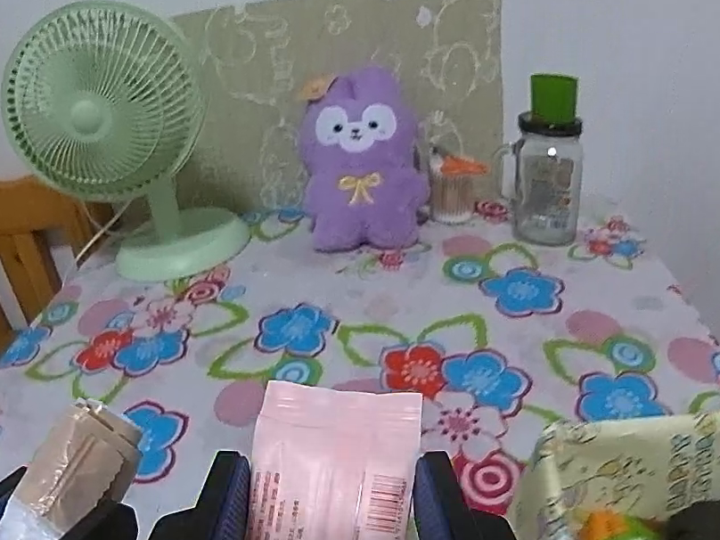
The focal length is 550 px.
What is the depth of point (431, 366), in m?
0.435
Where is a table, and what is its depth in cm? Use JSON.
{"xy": [629, 299], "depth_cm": 47.8}
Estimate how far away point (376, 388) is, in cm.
41.7
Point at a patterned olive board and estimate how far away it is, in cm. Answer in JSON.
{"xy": [245, 48], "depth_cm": 62.5}
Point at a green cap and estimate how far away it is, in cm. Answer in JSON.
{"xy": [555, 100], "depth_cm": 49.6}
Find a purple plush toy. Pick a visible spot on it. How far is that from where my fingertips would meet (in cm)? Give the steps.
Where the fingertips would meet: pixel (334, 481), depth ~ 12.9 cm
Purple plush toy: pixel (361, 159), depth ~ 57.9 cm
Forward = object depth - fingertip depth = 57.9 - 12.9 = 45.0 cm
Right of the fingertips ~ 3.3 cm
Down from the fingertips ~ -22.2 cm
Distance = sqrt(forward**2 + right**2 + down**2) = sqrt(45.0**2 + 3.3**2 + (-22.2)**2) = 50.3 cm
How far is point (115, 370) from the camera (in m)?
0.479
